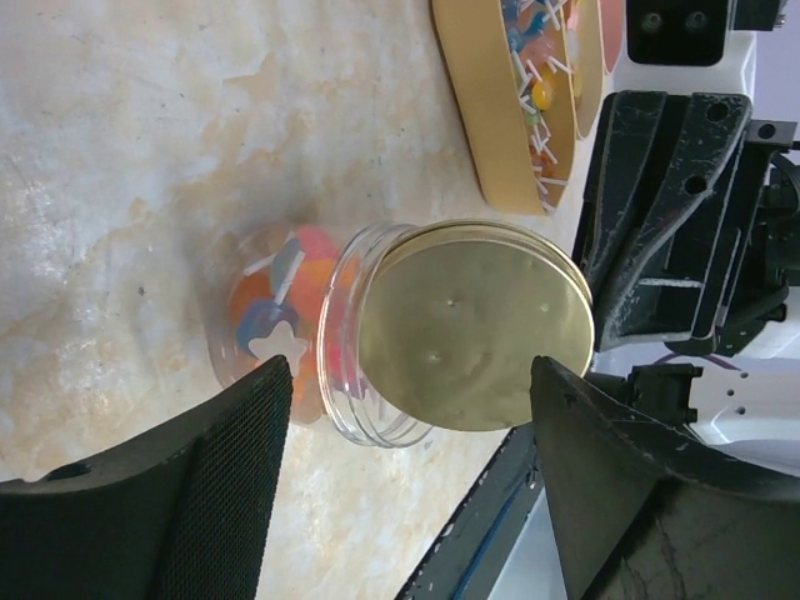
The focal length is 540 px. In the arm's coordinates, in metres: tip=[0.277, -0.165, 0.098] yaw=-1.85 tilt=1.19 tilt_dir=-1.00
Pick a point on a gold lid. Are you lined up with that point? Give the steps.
Gold lid: pixel (473, 329)
Where the gripper would land if lowered straight down: (205, 341)
Gap right in the image: about 0.027 m
Gap up in the image: about 0.009 m
Image right, in the arm's axes = (cos(yaw), sin(yaw)) = (cos(-1.85), sin(-1.85)) = (-0.276, -0.961)
Image up, in the arm's axes = (-sin(yaw), cos(yaw)) = (0.961, -0.276)
Move = gap right * image right + gap up * image up = 0.027 * (-0.276, -0.961) + 0.009 * (0.961, -0.276) = (0.001, -0.028) m
New position = tip + move = (0.277, -0.165) + (0.001, -0.028) = (0.278, -0.193) m
Distance to move = sqrt(0.001^2 + (-0.028)^2) = 0.028 m
Lined up (within 0.02 m)? 0.028 >= 0.02, so no
